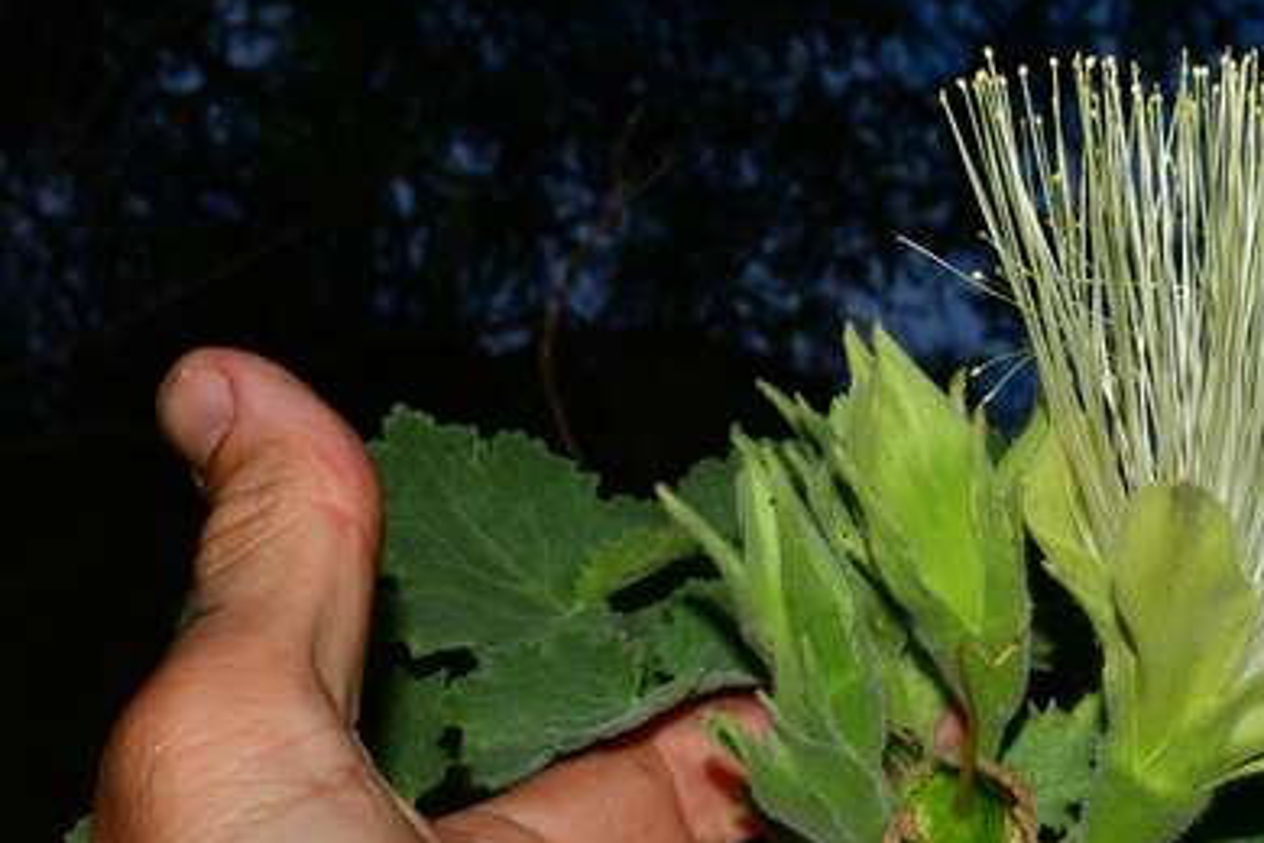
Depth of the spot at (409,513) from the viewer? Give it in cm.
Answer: 55.4
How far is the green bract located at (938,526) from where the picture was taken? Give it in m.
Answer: 0.449
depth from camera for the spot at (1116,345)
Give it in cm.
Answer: 47.5
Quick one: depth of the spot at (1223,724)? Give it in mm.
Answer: 453
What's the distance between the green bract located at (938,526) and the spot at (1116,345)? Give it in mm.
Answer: 46
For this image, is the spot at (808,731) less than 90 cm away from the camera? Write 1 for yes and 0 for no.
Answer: 1
